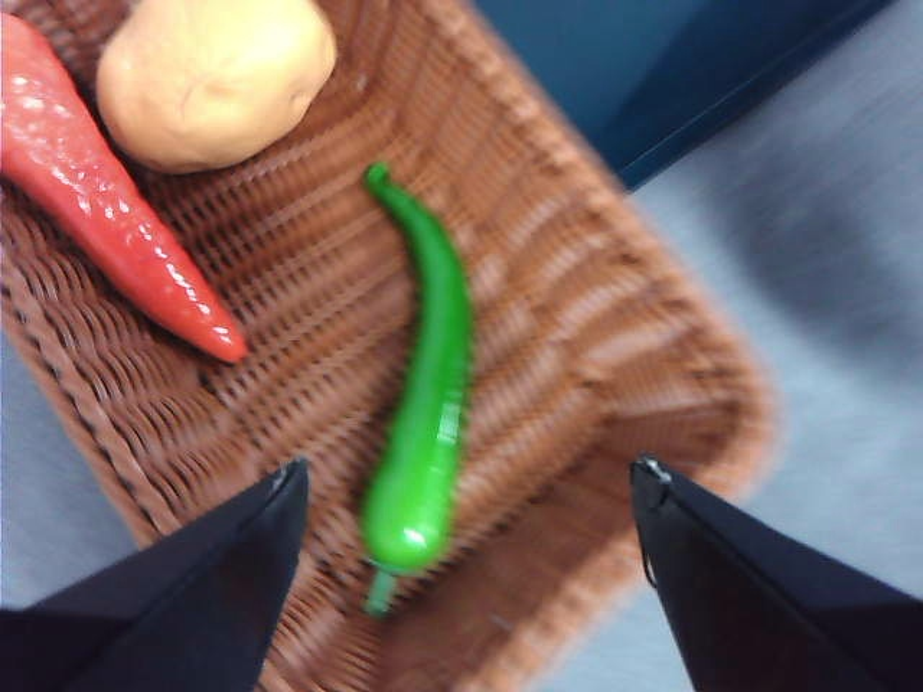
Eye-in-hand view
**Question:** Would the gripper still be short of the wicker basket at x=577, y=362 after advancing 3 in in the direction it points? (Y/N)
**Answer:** Y

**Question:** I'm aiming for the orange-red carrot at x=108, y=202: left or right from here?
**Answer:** Pretty sure it's left.

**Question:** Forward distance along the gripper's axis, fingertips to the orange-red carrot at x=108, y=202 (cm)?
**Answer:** Looks like 12.0 cm.

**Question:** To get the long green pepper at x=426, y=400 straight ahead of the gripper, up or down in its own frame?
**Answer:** Shift down.

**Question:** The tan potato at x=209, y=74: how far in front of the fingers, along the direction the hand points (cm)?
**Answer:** Around 14.0 cm forward.

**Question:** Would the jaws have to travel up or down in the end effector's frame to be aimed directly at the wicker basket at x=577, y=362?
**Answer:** Shift down.

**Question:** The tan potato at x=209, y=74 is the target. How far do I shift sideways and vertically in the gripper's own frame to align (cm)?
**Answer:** Move 9.4 cm to the left and 8.1 cm up.

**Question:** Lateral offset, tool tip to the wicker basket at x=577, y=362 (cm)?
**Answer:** From here, 4.4 cm to the right.

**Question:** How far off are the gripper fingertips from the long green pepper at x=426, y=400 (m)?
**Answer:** Estimated at 0.110 m.

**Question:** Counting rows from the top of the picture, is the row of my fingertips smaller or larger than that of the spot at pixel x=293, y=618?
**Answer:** The row number is smaller for the fingertips.

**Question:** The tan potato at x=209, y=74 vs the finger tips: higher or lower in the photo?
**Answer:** The tan potato at x=209, y=74 is higher in the photo.

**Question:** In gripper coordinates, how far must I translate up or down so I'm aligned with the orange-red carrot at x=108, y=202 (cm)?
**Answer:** It's 3.8 cm up.

